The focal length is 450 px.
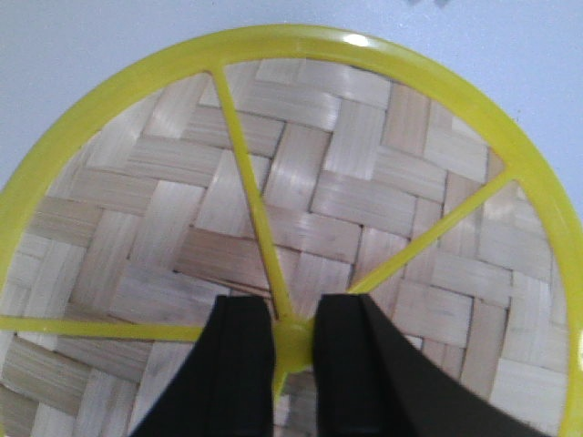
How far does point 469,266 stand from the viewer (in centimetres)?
14.8

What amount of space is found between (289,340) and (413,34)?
263mm

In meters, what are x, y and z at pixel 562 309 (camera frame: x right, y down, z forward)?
(0.091, 0.034, 0.151)

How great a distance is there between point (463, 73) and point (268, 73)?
0.662 ft

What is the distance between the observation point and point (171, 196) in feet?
0.475

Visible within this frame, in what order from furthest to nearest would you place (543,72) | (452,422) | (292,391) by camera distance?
(543,72), (292,391), (452,422)

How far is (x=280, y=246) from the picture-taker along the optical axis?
5.51 inches

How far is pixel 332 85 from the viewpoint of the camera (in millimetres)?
162

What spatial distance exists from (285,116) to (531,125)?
8.86 inches

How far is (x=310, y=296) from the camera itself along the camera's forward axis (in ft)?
0.446

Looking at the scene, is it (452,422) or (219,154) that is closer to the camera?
(452,422)

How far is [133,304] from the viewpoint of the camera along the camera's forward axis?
0.134 meters

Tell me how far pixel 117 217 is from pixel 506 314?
0.420 ft

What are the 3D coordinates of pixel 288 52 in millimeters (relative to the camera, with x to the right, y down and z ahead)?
(0, -56, 163)

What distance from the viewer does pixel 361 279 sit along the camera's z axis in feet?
0.460

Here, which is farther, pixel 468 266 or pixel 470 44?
pixel 470 44

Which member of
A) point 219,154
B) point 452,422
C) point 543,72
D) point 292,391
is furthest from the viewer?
point 543,72

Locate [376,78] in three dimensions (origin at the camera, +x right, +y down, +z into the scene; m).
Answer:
(0.032, -0.047, 0.164)

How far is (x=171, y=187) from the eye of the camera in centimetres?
14.6

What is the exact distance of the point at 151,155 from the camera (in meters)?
0.150

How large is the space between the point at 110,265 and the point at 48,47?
0.795ft

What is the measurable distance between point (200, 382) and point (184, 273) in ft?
0.190

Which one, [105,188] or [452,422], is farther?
[105,188]
